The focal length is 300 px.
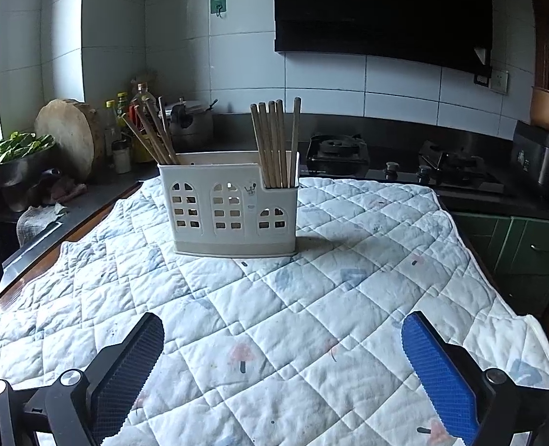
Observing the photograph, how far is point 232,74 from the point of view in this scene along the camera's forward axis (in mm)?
1161

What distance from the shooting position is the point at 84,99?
0.848 meters

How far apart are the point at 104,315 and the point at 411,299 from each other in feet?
1.294

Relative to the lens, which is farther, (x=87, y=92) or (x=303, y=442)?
(x=87, y=92)

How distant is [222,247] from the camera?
438 millimetres

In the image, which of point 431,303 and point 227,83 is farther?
point 227,83

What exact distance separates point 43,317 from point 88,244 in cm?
18.1

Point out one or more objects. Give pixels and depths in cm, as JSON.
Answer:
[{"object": "quilt", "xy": [306, 387], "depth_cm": 24.7}, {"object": "white caddy", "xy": [228, 204], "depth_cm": 40.4}]

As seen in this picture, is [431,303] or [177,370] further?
[431,303]

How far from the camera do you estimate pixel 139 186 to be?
0.762 m

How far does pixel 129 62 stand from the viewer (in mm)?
1053

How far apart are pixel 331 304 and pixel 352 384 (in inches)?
4.57

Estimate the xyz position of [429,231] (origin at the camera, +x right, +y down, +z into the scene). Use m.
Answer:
(0.284, 0.014, 0.498)

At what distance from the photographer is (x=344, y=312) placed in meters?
0.336

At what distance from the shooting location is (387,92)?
1.089m

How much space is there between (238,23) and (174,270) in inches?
43.57

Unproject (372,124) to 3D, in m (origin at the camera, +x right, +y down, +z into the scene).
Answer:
(0.399, -0.407, 1.140)

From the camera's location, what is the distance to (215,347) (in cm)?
29.1
